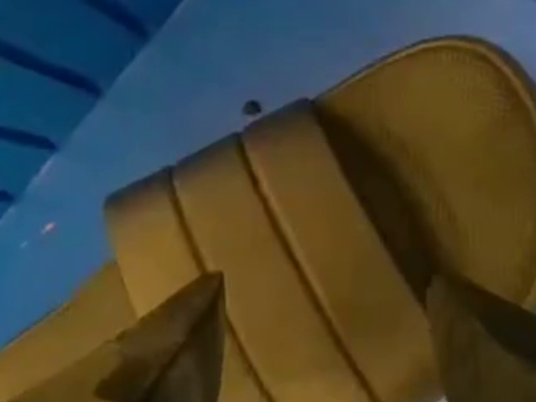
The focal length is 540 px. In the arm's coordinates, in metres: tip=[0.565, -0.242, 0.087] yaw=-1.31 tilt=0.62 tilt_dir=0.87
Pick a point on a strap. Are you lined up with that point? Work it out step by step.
Strap: at (289, 284)
Where the gripper would land if lowered straight down: (370, 292)
Offset right in the picture: about -0.020 m
Offset up in the picture: about 0.001 m
Picture right, in the arm's axes = (cos(yaw), sin(yaw)) = (cos(-1.31), sin(-1.31)) = (0.258, -0.966)
Picture up, in the arm's axes = (-sin(yaw), cos(yaw)) = (0.966, 0.258)
Move = offset right * picture right + offset up * picture up = -0.020 * (0.258, -0.966) + 0.001 * (0.966, 0.258) = (-0.004, 0.020) m
New position = tip + move = (0.565, -0.242) + (-0.004, 0.020) = (0.561, -0.222) m
Length of the move = sqrt((-0.004)^2 + 0.020^2) = 0.02040 m
Lined up (within 0.02 m)? 0.02040 >= 0.02, so no
